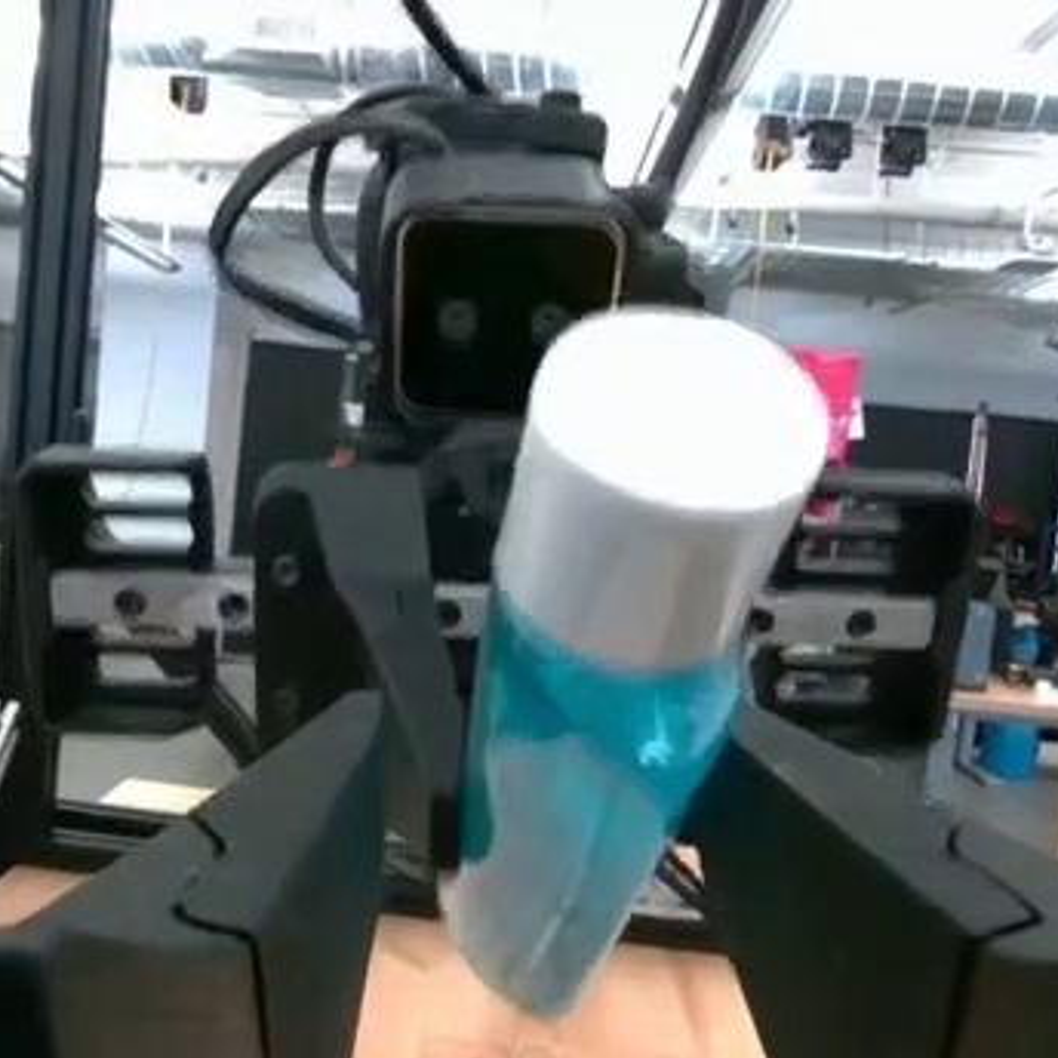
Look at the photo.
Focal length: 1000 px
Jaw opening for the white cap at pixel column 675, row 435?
0.021 m.
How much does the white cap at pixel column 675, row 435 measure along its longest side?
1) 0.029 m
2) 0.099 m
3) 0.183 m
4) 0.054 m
1
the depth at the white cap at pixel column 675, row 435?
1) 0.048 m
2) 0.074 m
2
